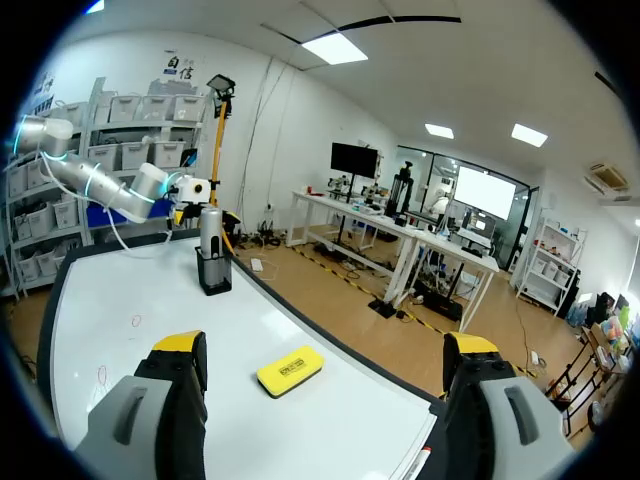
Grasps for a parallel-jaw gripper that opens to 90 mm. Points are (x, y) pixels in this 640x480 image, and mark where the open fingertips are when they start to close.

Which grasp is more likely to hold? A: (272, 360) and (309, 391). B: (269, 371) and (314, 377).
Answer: A

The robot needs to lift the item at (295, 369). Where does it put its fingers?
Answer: [[278, 357], [308, 391]]

